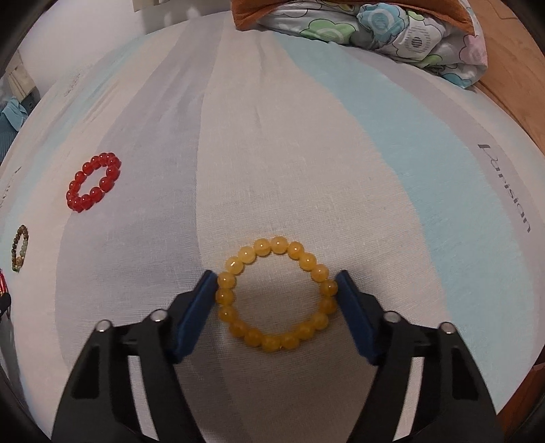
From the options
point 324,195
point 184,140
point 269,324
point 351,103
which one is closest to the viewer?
point 269,324

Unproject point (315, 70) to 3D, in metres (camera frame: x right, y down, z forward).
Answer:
(0.056, -0.228, 0.253)

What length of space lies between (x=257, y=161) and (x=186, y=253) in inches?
3.26

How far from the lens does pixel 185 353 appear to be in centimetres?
6.0

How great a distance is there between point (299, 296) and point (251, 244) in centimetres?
4.0

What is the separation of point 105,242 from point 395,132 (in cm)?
27.6

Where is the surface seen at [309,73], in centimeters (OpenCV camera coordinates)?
(4.5, -21.3, 24.5)

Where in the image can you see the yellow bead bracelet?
(278, 295)

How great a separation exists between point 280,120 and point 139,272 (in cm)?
16.9

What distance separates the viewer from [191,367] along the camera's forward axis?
0.088 metres

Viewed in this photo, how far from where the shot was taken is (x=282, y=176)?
0.473 feet

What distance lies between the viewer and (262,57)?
28.8 cm

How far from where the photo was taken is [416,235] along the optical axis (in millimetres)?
123

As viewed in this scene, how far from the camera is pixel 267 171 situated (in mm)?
147

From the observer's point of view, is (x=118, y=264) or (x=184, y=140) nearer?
(x=118, y=264)

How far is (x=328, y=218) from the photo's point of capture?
129 millimetres

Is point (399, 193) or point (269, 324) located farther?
point (399, 193)

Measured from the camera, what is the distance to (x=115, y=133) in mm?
185
